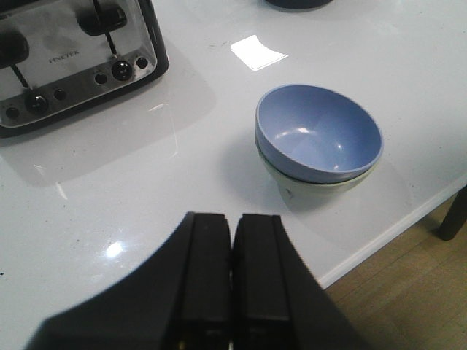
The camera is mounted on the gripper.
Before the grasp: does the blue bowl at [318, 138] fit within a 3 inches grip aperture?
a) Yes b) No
b
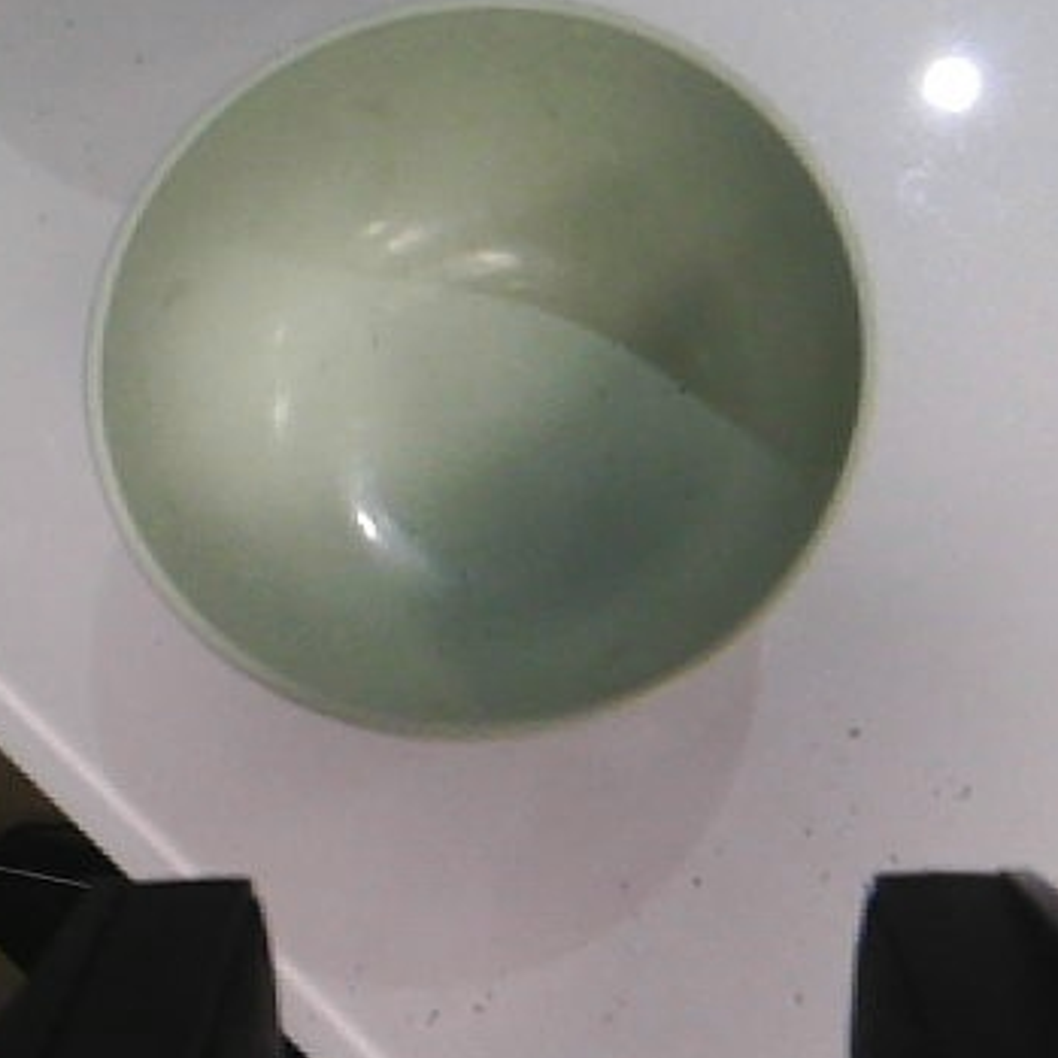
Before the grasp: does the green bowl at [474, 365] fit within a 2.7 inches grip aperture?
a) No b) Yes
a
